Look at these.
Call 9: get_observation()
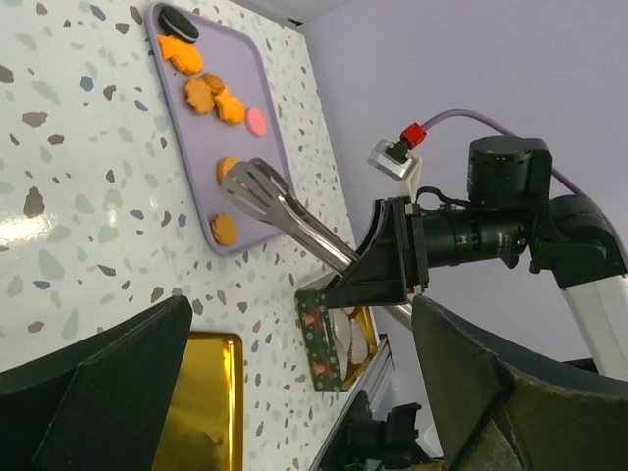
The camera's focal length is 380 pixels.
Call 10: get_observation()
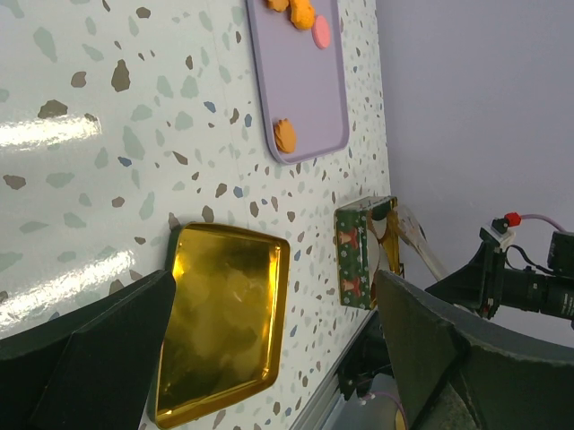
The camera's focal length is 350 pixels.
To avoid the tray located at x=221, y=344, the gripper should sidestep right.
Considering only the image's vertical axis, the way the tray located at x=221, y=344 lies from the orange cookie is down.
